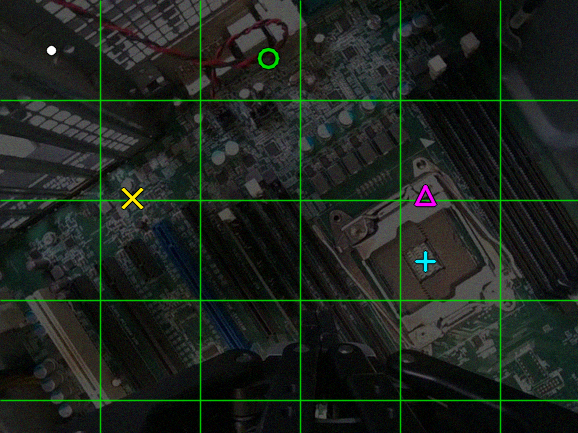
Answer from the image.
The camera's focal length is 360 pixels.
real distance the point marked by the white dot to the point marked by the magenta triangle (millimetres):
182
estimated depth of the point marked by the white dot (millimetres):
127
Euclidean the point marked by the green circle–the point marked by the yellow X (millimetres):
114
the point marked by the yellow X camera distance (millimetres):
210
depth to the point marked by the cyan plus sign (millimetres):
203
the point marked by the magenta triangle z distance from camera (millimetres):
197
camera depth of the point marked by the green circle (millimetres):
200
